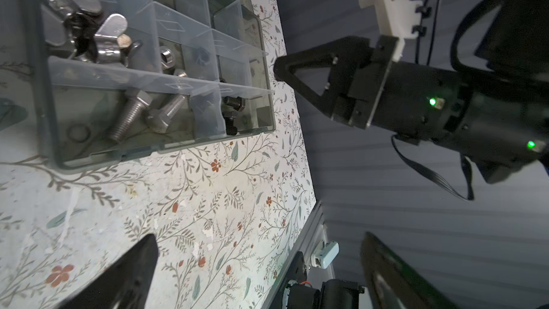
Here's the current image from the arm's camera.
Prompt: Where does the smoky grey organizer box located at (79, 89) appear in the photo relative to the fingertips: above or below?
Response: above

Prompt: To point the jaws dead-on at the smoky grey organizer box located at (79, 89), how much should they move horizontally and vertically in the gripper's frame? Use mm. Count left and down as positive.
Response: (153, -37)

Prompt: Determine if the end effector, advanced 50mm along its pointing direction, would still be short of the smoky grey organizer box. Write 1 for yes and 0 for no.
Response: 1

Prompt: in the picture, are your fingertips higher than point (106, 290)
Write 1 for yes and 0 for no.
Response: 1

